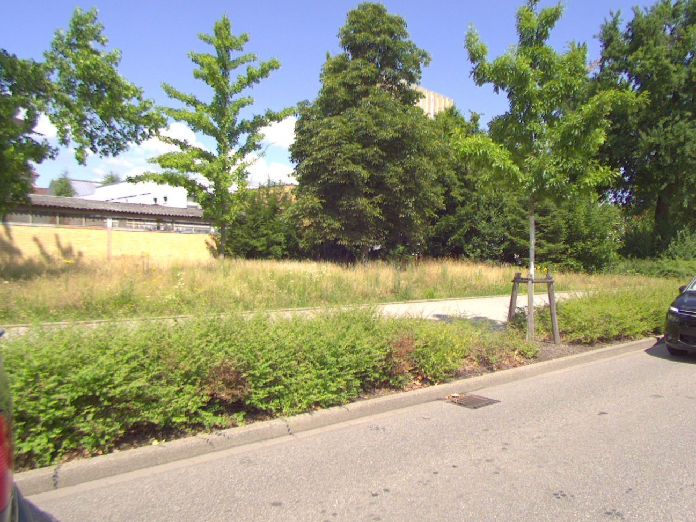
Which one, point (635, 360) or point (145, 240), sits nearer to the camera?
point (635, 360)

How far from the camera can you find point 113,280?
12456mm

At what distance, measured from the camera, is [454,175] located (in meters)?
29.3

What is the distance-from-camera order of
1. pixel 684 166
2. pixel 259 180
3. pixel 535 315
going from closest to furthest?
1. pixel 535 315
2. pixel 259 180
3. pixel 684 166

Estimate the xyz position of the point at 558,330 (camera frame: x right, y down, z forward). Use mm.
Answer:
(3587, 1141, 9056)

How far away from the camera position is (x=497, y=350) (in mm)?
8104

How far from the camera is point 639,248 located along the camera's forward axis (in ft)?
118

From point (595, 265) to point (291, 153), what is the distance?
19.0 metres

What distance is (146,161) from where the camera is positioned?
16.2 meters

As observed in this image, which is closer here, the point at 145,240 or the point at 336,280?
the point at 336,280

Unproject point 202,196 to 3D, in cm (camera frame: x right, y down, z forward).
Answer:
(-430, -184, 1580)

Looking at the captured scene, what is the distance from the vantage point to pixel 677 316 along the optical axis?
8593mm

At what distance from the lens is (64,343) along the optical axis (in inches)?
164

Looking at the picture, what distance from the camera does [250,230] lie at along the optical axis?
2754 cm

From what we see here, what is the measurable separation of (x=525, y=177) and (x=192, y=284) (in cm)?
790

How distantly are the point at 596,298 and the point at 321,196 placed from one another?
42.3 ft

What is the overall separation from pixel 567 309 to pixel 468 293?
715 cm

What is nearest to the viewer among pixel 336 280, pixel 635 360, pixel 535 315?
pixel 635 360

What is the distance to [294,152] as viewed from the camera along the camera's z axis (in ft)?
74.3

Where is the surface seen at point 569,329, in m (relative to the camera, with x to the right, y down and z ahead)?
(4.04, 1.20, 9.70)

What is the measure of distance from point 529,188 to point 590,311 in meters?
2.87

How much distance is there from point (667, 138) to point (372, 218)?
2064 centimetres

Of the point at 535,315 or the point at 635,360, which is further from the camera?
the point at 535,315
